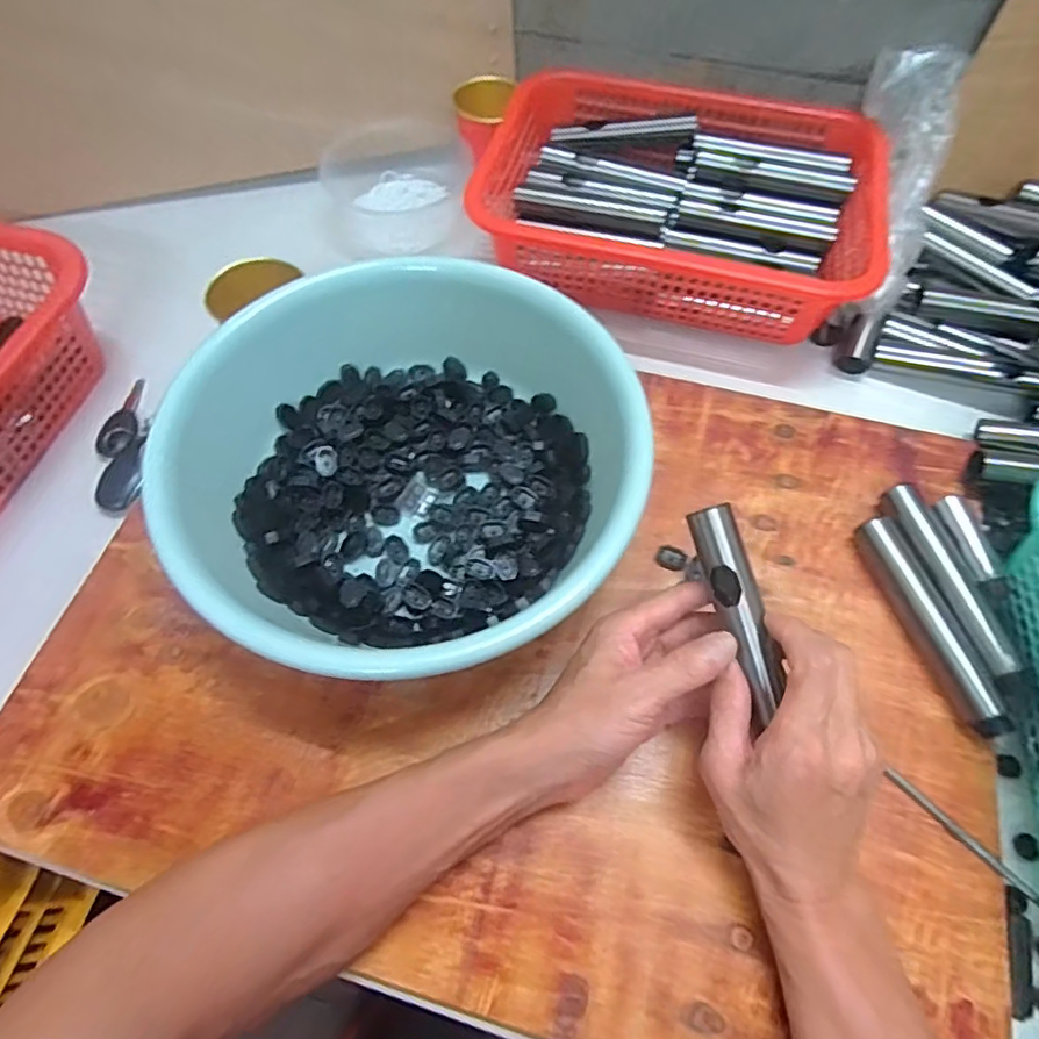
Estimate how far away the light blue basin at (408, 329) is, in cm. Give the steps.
Endpoints: (143, 465), (654, 465)
Actual span ≈ 34.8 cm
Apparent span = 654 - 143 = 511 px
Focal length ≈ 650 px
Distance from the camera = focal length × actual span / apparent span = 650 × 34.8 / 511 = 44.3 cm
